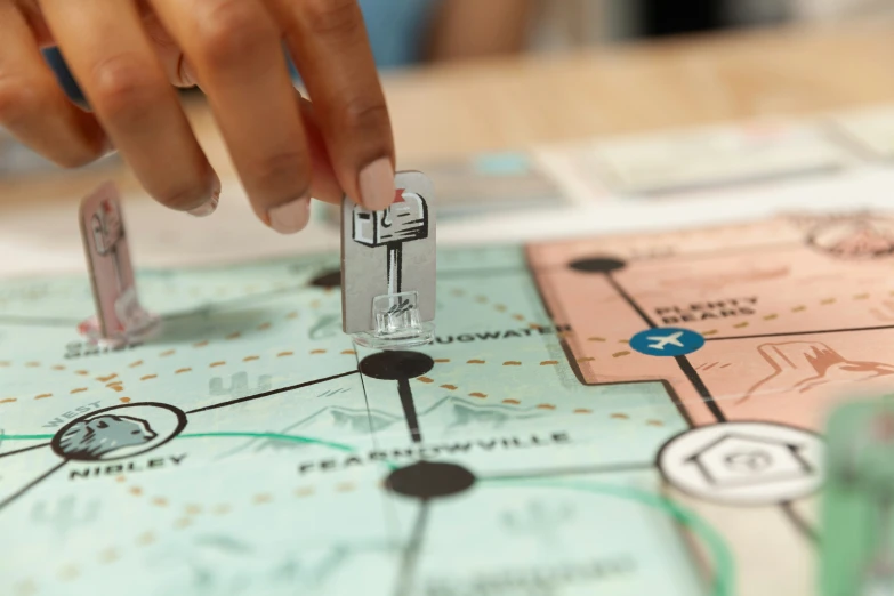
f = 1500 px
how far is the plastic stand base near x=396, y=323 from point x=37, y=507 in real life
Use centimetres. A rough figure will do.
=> 9 centimetres
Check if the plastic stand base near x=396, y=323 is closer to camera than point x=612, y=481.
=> No
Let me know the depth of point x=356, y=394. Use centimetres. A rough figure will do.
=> 33 centimetres
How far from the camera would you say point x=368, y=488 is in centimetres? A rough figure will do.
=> 29 centimetres
